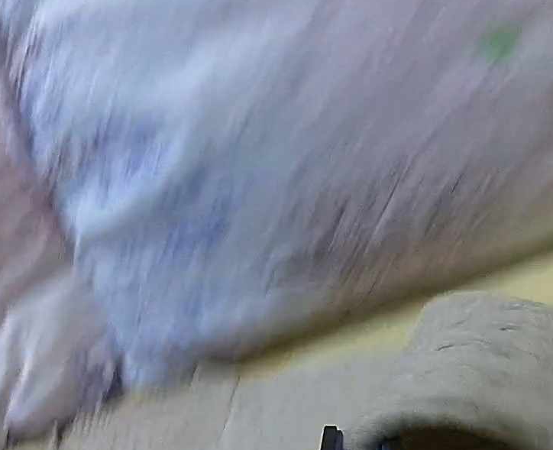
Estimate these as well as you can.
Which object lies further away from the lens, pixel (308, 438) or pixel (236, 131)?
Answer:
pixel (236, 131)
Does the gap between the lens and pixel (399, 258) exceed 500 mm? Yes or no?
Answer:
no
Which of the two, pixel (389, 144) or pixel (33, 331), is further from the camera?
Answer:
pixel (33, 331)
